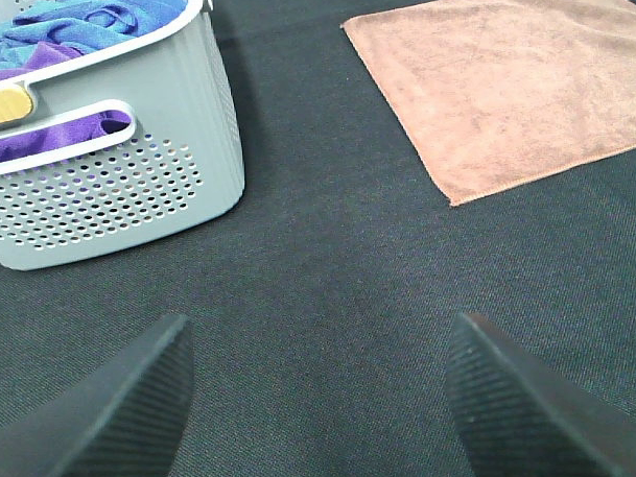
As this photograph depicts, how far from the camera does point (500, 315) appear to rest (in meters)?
0.390

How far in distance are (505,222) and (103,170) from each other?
0.326 m

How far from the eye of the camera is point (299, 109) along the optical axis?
0.565 meters

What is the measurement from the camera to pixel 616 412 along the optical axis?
3.17 inches

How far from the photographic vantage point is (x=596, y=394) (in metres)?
0.349

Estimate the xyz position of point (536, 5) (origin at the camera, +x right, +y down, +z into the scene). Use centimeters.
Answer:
(27.0, -28.8, 63.1)

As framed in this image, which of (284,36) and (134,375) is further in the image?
(284,36)

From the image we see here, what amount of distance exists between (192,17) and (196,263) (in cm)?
20.7

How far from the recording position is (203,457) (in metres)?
0.354

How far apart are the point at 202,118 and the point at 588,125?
1.208ft

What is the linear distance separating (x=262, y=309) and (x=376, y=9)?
0.453m

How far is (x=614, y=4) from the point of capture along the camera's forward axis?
0.613 m

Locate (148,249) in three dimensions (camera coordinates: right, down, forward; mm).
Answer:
(-153, 10, 468)

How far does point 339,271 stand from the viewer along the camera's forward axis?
0.430 m

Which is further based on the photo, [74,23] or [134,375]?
[74,23]

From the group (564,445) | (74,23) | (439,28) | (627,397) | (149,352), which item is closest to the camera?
(564,445)

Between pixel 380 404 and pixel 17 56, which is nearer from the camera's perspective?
pixel 380 404

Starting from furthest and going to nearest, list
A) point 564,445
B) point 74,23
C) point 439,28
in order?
point 439,28
point 74,23
point 564,445

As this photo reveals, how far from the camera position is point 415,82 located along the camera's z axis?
569 millimetres

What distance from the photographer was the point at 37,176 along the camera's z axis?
0.370m

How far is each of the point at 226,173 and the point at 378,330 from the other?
0.181m

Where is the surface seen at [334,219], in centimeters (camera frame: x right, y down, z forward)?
(1.5, -1.7, 46.4)

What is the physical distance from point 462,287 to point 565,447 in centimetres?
34.6
